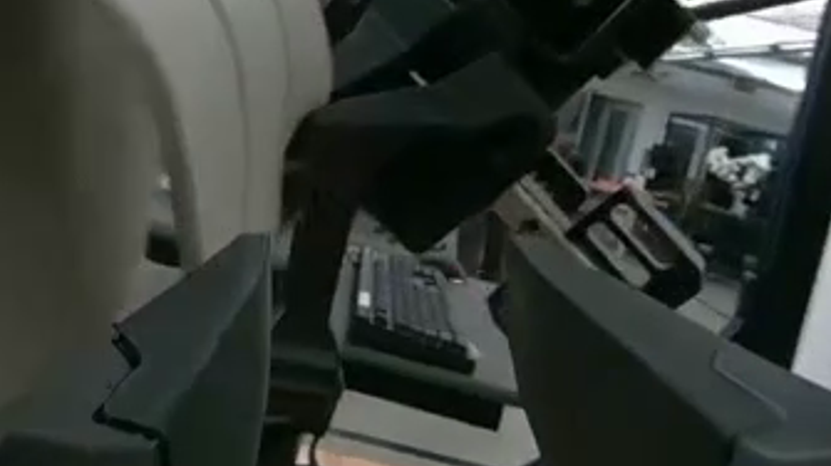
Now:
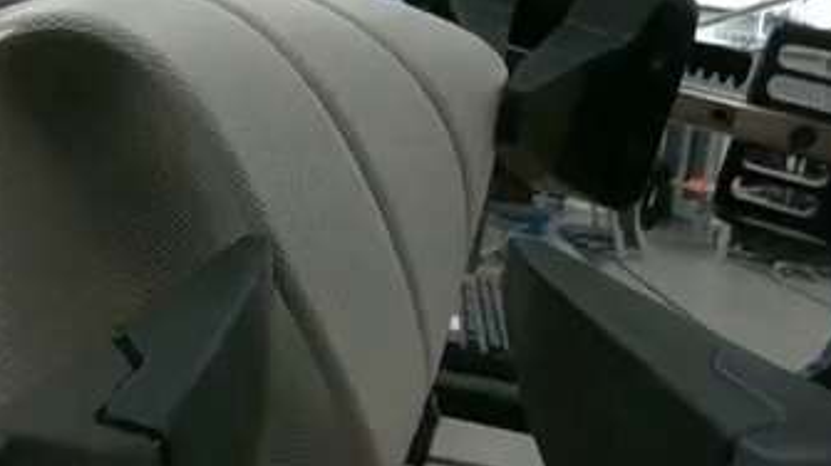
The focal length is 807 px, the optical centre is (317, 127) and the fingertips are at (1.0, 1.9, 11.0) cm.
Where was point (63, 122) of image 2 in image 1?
[20, 59]
